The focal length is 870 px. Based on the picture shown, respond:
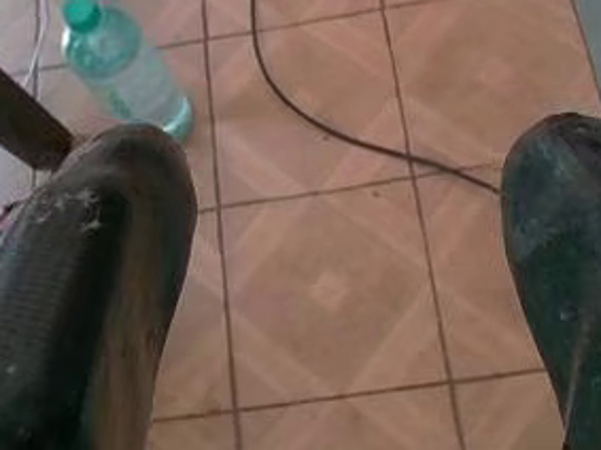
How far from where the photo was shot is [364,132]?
34.54 inches

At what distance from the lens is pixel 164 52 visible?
931 millimetres

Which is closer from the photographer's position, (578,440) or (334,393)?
(578,440)

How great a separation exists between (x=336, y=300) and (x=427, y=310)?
0.283ft

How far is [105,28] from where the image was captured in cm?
72.2

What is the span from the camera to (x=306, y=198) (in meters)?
0.87

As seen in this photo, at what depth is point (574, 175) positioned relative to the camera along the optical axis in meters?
0.08

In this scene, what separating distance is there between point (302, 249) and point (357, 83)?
18.4 centimetres

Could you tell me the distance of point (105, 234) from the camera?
71 millimetres

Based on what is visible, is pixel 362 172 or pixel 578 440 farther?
pixel 362 172

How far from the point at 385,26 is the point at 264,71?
0.14 metres

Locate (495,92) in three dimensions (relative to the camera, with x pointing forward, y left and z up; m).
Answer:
(0.867, -0.197, 0.135)

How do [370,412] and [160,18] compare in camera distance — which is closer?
[370,412]

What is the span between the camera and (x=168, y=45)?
3.062 feet

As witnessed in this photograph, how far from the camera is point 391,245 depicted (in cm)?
84.1

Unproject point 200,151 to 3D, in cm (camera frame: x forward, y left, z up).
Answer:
(89.7, 10.5, 7.8)

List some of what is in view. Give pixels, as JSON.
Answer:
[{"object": "green-capped water bottle", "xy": [119, 66]}]

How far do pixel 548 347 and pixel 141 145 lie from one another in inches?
1.87
